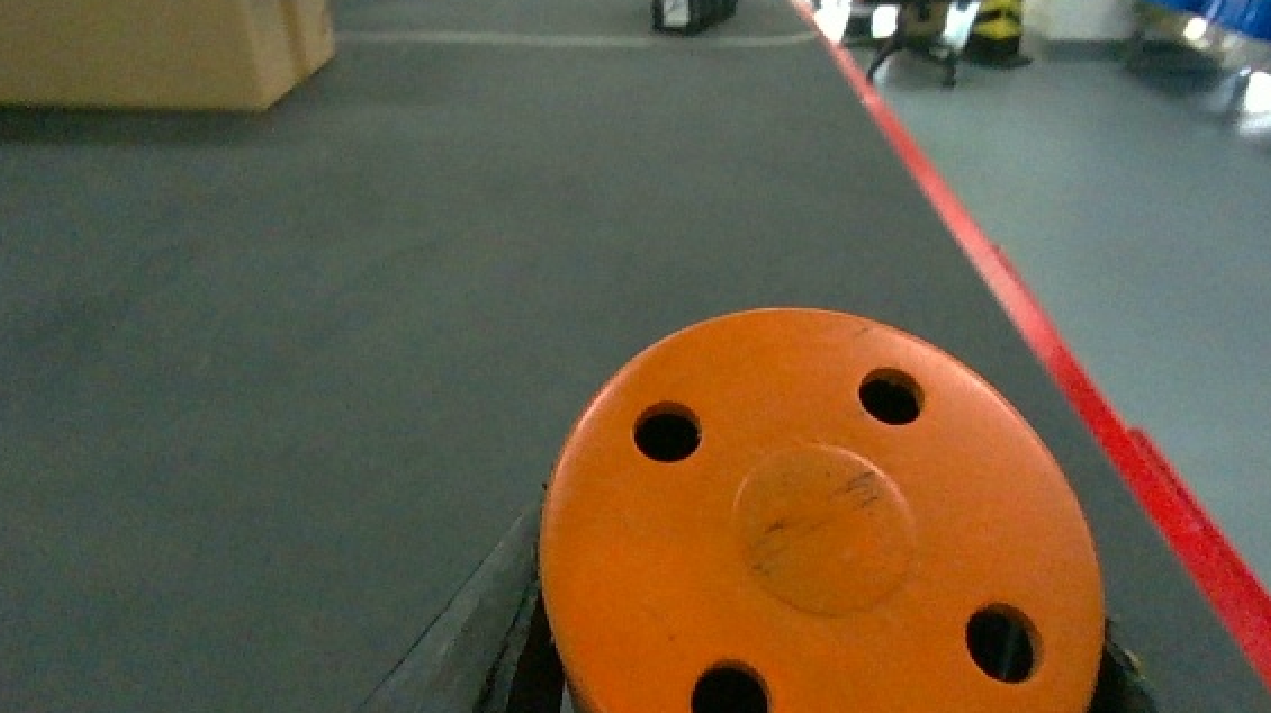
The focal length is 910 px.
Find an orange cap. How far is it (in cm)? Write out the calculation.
Position in the image: (822, 565)
Endpoints: (543, 570), (1098, 570)
Apparent span = 1098 - 543 = 555 px
Actual span ≈ 4.4 cm
Distance = focal length · actual span / apparent span = 910 · 4.4 / 555 = 7.2 cm
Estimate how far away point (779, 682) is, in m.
0.065
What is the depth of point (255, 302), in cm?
71.6
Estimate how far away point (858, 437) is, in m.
0.074
